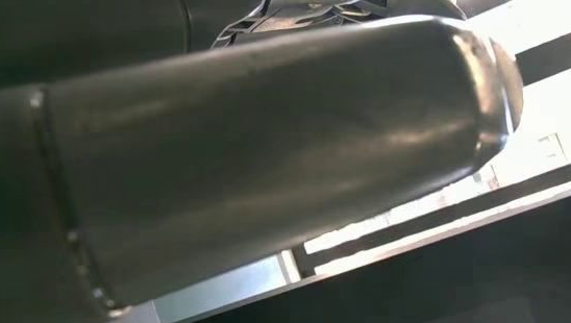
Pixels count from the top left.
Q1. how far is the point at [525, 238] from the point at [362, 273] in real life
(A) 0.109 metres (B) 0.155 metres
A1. (A) 0.109 metres

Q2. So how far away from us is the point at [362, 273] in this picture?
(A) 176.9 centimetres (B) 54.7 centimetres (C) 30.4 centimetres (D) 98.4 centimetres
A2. (C) 30.4 centimetres

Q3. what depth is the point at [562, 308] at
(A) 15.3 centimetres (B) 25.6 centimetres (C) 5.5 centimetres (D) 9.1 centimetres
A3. (B) 25.6 centimetres

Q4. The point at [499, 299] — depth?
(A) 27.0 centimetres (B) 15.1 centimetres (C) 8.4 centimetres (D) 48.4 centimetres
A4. (A) 27.0 centimetres

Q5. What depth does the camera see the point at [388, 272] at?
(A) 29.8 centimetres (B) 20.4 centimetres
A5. (A) 29.8 centimetres

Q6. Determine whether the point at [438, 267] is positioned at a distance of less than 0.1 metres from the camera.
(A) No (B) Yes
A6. (A) No

